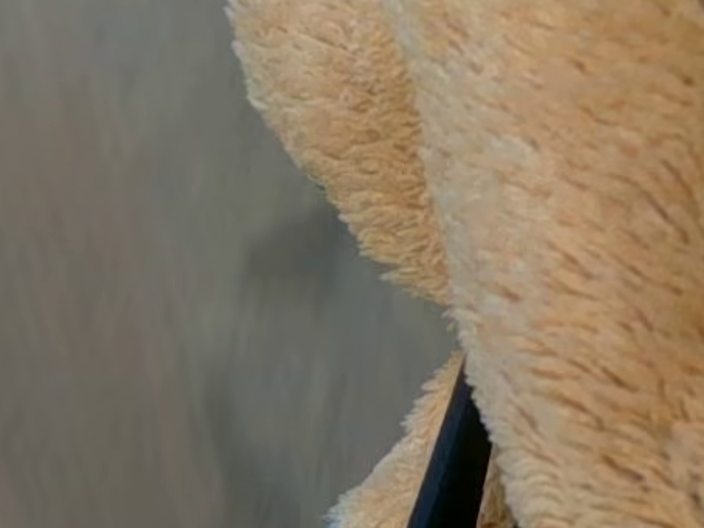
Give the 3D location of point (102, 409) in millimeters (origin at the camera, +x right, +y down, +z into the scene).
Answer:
(-83, 50, 357)

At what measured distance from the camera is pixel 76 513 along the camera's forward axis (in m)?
0.378

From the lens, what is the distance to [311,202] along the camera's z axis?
1.037 ft

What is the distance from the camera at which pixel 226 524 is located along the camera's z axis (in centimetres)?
37.2

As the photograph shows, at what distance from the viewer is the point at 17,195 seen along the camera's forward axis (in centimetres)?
32.8

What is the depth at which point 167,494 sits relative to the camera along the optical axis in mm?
369

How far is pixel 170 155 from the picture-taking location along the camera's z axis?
12.44 inches

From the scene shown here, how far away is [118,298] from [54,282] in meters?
0.020

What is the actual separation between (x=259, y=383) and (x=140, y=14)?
121 mm

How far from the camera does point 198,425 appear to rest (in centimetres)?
35.5

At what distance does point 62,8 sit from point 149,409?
13.2 centimetres

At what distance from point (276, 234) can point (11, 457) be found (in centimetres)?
13.1

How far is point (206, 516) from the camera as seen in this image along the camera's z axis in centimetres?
37.1

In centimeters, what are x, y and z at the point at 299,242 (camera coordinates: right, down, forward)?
(-1.6, -0.7, 32.1)

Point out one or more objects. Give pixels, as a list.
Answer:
- cloth (701, 243)
